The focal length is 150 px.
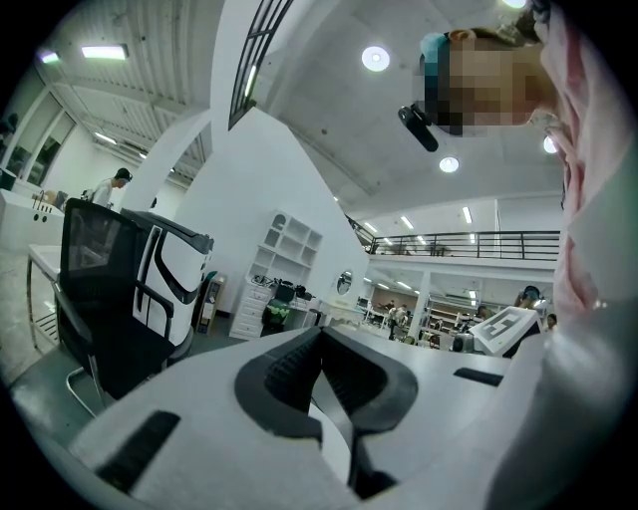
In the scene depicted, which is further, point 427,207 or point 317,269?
point 427,207

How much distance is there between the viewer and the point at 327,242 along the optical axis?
9.510 feet

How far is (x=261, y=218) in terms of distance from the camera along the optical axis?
7.356 feet

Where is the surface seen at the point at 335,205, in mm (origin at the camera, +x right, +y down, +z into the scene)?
(356, -1001, 2998)

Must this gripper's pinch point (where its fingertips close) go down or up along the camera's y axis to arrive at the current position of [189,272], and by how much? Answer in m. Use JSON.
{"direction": "down", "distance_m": 0.069}

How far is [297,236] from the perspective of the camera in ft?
7.981

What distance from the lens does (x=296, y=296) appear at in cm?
204.1

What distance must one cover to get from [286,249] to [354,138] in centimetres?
485.4

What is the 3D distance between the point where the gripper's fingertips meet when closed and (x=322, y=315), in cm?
266.6

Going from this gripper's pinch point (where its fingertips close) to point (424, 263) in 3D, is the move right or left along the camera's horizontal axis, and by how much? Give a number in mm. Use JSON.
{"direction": "right", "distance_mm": 3149}

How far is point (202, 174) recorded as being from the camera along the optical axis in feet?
5.746

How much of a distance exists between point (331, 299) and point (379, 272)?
155.70 inches

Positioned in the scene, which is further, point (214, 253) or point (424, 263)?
point (424, 263)

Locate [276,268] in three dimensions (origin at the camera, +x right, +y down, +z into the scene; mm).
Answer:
(-645, 224, 2280)

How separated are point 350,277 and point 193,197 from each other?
10.801ft

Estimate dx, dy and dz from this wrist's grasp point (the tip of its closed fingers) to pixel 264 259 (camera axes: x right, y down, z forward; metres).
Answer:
(-0.797, 0.026, 2.034)

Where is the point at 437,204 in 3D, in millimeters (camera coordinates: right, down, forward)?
(4191, -1747, 4336)

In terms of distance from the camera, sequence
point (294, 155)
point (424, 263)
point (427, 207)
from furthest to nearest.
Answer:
point (427, 207) > point (424, 263) > point (294, 155)

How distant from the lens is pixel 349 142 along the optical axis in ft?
15.313

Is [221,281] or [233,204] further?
[233,204]

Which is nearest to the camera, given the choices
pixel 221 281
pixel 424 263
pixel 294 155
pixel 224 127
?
pixel 221 281

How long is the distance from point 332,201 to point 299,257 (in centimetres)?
138.3

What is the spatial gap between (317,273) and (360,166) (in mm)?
5134

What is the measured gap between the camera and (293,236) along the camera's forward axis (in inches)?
93.52

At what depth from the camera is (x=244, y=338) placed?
5.388 feet

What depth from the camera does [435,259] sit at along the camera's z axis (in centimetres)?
364.6

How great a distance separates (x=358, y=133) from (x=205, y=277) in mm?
5815
